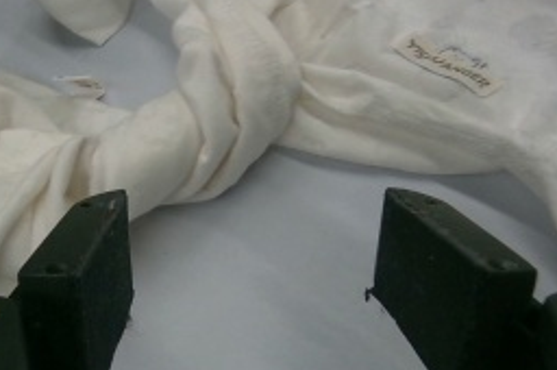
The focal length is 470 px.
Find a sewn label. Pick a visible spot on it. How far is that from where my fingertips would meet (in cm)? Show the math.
Where the fingertips would meet: pixel (258, 262), depth ≈ 11.2 cm
Sewn label: pixel (447, 62), depth ≈ 18.4 cm
Forward = object depth − fingertip depth = 18.4 − 11.2 = 7.2 cm
Right of the fingertips ≈ 8.0 cm
Down from the fingertips ≈ -7.4 cm
Straight-line distance = √(forward² + right² + down²) = √(7.2² + 8.0² + (-7.4)²) = 13.1 cm
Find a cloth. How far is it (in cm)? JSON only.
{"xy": [416, 72], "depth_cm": 18.4}
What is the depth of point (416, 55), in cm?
18.8
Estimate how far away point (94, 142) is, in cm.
16.2
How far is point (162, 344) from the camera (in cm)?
16.8
